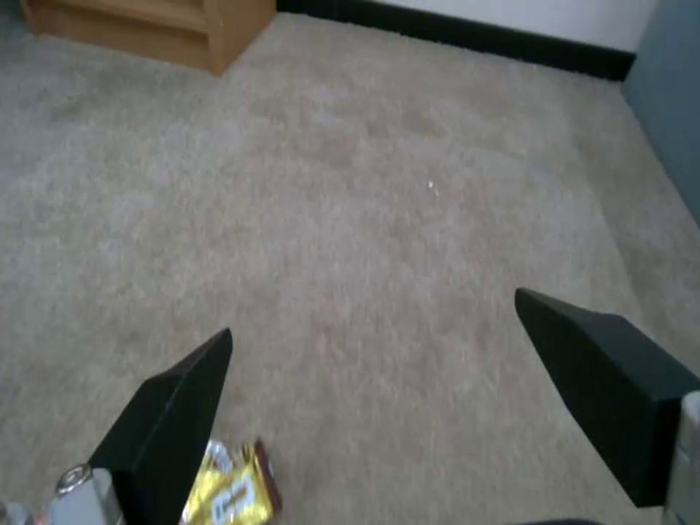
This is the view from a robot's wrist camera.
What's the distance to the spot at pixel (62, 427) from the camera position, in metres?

0.282 meters

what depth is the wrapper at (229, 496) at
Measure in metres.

0.253 meters

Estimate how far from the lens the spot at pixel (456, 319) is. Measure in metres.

0.378 meters

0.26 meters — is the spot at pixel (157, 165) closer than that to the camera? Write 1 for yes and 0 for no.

0

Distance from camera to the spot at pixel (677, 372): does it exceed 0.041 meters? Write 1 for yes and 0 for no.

1

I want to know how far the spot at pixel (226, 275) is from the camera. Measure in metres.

0.386 meters

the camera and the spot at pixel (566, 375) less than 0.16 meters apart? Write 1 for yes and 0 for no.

1

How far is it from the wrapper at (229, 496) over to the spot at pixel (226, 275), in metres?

0.180 meters

